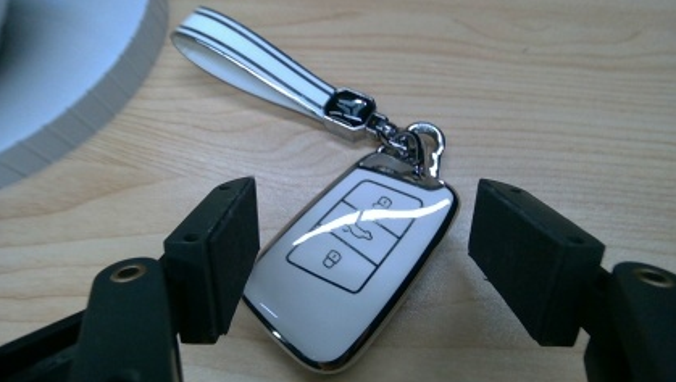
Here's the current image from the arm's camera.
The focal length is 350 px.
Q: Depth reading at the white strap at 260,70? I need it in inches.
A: 5.2 inches
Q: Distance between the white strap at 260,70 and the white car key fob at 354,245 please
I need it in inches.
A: 3.0 inches
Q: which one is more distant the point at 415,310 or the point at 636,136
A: the point at 636,136
